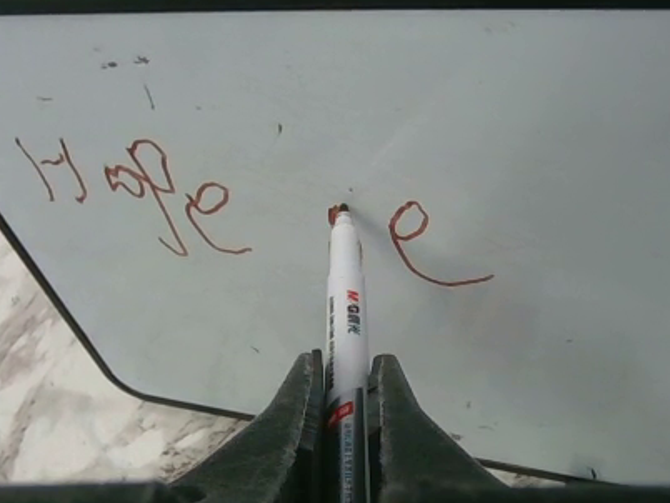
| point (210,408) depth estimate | 32.8 cm |
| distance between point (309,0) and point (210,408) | 22.7 cm |
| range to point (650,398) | 21.1 cm |
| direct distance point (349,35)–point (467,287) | 8.8 cm |
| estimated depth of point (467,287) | 20.6 cm |
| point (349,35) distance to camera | 15.9 cm |
